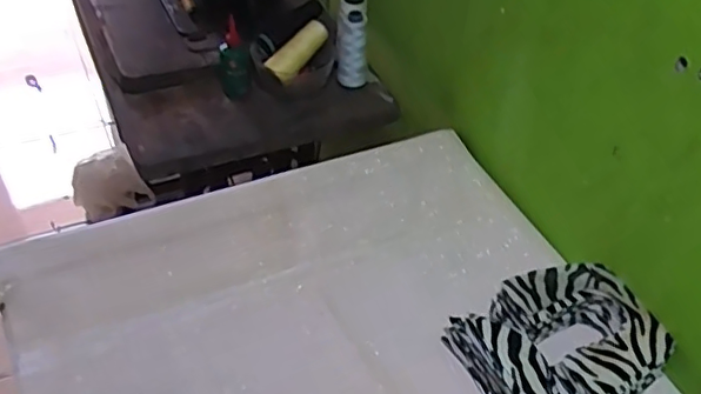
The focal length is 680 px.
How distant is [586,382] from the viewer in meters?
0.642

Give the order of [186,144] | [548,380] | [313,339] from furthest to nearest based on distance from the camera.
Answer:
[186,144], [313,339], [548,380]

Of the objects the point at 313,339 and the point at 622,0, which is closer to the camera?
the point at 622,0

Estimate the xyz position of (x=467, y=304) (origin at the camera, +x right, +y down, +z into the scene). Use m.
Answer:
(0.131, 0.119, 0.753)

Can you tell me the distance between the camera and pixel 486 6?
85.9cm

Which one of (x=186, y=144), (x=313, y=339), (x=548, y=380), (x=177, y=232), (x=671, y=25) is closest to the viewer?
(x=671, y=25)

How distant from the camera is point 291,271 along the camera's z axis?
79.5 centimetres

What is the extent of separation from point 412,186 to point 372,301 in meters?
0.199

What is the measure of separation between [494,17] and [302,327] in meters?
0.444

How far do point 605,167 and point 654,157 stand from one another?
82mm

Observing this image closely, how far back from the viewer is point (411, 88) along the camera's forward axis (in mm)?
1113

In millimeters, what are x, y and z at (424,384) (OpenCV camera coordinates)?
(75, 191, 687)

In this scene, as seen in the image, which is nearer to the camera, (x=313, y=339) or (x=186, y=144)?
(x=313, y=339)

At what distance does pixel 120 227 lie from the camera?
810 millimetres

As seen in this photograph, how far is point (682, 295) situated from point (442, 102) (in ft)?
1.505

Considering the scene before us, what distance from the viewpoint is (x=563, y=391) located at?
658mm

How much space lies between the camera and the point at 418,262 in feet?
2.644

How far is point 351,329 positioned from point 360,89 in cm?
44.2

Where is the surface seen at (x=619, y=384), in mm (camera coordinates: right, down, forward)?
(258, 180, 642)

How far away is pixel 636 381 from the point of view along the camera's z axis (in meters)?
0.649

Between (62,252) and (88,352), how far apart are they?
14.5 cm

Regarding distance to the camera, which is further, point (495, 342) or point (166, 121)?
point (166, 121)

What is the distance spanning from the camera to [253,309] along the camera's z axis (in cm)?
75.6
